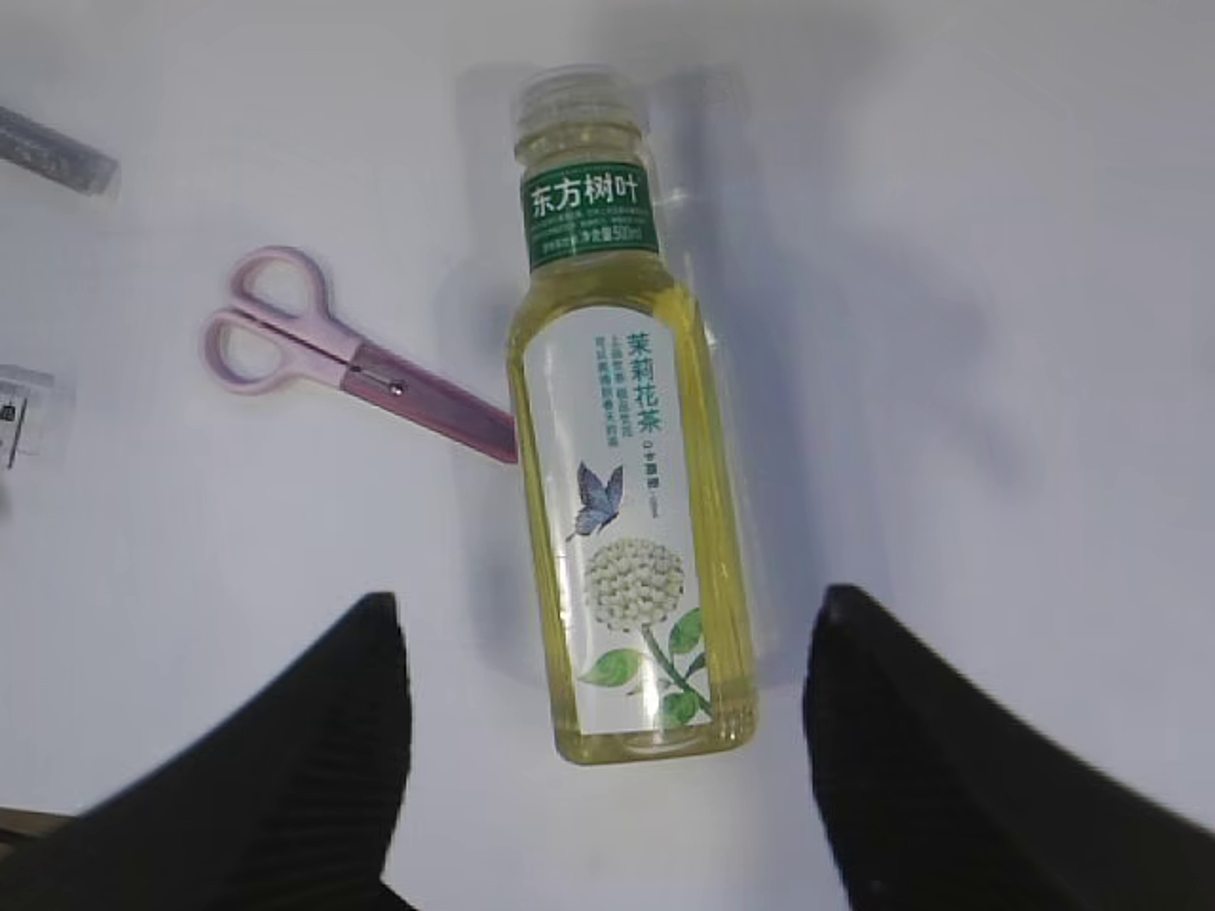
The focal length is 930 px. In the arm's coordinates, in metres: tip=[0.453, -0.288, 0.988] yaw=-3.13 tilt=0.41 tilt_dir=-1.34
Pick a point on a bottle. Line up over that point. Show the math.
Bottle: at (617, 435)
Where the gripper would land: (639, 499)
Error right in the image ≈ -0.006 m
Error up in the image ≈ 0.017 m
Image right, in the arm's axes = (cos(yaw), sin(yaw)) = (cos(-3.13), sin(-3.13)) = (-1.000, -0.012)
Image up, in the arm's axes = (-sin(yaw), cos(yaw)) = (0.012, -1.000)
Move = error right × image right + error up × image up = -0.006 × (-1.000, -0.012) + 0.017 × (0.012, -1.000) = (0.006, -0.017) m
New position = tip + move = (0.453, -0.288) + (0.006, -0.017) = (0.459, -0.305) m
Distance to move = √(0.006² + (-0.017)²) = 0.018 m
Lined up before the move (within 0.02 m)? 0.018 < 0.02, so yes
